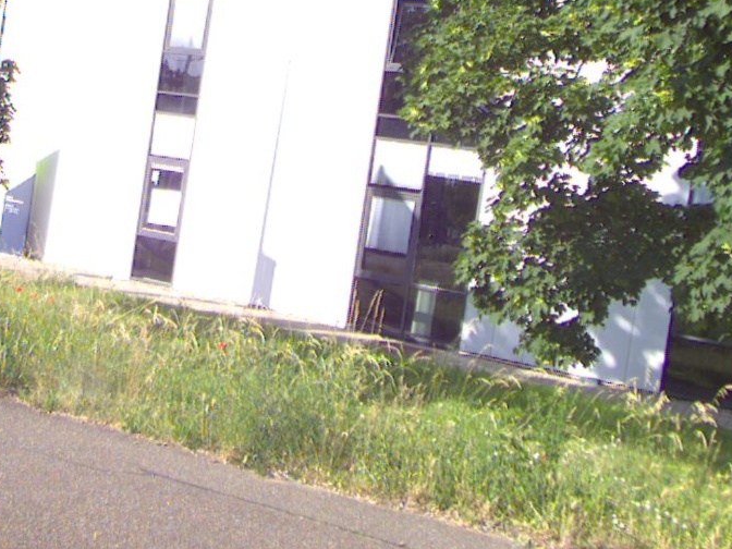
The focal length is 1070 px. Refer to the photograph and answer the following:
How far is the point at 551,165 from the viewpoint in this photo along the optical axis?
29.3ft

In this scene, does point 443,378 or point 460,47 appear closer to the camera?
point 460,47

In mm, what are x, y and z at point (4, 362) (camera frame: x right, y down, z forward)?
(-2617, 625, 7538)

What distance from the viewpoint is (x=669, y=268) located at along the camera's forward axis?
967 cm

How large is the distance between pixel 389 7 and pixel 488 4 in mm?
12392

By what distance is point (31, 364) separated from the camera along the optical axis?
24.6 feet

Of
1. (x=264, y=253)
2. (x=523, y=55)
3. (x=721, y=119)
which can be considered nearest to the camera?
(x=721, y=119)

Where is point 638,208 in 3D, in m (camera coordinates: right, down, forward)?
(2.38, -0.59, 10.28)

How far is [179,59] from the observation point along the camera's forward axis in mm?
29066

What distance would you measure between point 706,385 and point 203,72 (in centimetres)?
1449

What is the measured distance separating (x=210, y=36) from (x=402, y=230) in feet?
20.1

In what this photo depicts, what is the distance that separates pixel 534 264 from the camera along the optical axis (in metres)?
9.50

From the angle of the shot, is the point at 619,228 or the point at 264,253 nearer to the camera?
the point at 619,228

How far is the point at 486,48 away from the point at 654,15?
3.96m

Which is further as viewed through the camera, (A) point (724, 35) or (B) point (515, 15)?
(B) point (515, 15)

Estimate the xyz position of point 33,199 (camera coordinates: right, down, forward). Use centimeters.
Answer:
(-812, -174, 2528)

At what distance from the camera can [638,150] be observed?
8.77 m

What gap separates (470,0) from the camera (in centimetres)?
1083

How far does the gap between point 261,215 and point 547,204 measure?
48.3ft

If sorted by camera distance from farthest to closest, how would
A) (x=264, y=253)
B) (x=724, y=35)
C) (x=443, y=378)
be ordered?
(x=264, y=253) > (x=443, y=378) > (x=724, y=35)

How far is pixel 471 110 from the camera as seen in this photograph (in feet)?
30.2

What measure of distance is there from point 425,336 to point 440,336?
1032mm

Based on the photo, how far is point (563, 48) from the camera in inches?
390
